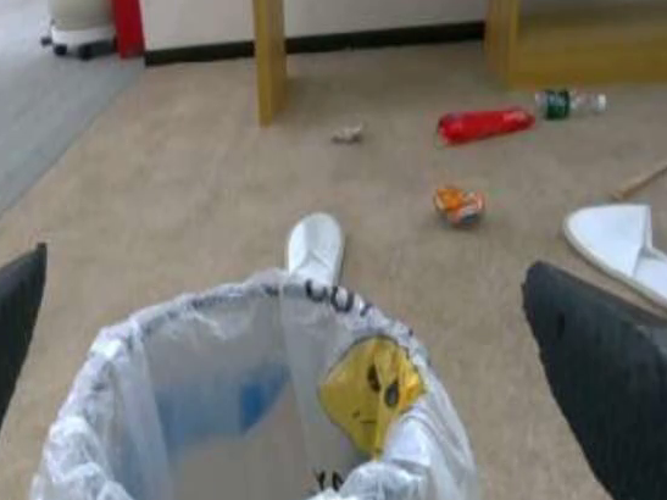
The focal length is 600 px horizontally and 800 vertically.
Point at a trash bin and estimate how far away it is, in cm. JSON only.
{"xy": [256, 482], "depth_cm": 54.3}
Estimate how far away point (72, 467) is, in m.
0.360
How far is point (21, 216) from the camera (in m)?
1.353
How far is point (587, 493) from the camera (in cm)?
63.6
